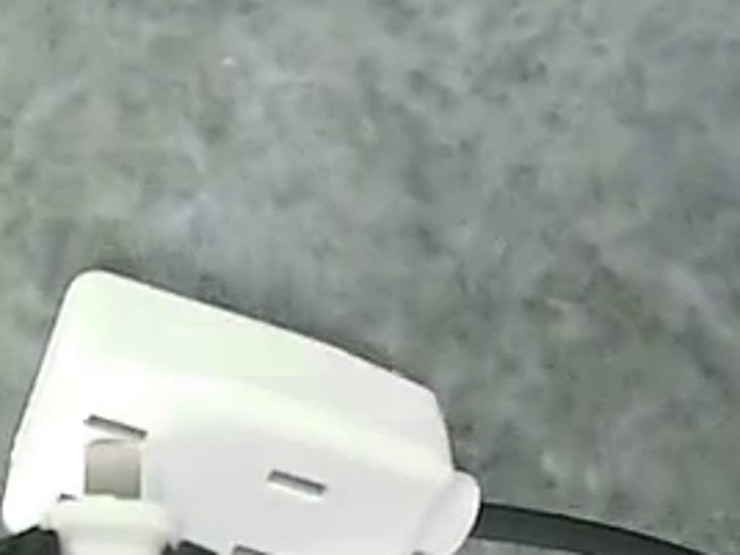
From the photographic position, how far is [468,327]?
166 millimetres

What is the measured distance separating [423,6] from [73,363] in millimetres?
61

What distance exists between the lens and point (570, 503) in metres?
0.174

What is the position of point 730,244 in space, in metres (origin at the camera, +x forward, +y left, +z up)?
(0.170, -0.046, 0.004)

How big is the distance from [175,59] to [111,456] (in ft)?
0.162

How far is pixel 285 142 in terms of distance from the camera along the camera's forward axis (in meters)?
0.157

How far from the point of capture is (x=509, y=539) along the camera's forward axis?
0.564 feet

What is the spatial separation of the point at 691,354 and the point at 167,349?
7.3 centimetres

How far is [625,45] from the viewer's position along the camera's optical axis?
0.161 meters

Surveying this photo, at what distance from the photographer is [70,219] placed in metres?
0.154

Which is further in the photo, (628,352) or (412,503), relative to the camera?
(628,352)

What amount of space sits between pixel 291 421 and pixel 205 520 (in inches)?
0.63

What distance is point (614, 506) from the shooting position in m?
0.175

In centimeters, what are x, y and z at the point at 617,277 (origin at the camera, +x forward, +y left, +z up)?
(16.8, -3.2, 0.0)

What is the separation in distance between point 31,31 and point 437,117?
51 mm

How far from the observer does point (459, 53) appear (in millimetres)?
158

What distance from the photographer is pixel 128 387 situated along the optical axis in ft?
0.445

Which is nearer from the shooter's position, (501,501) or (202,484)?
(202,484)

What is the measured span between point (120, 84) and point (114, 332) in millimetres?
33

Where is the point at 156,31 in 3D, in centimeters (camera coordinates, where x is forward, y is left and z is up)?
(15.1, 2.6, 3.0)
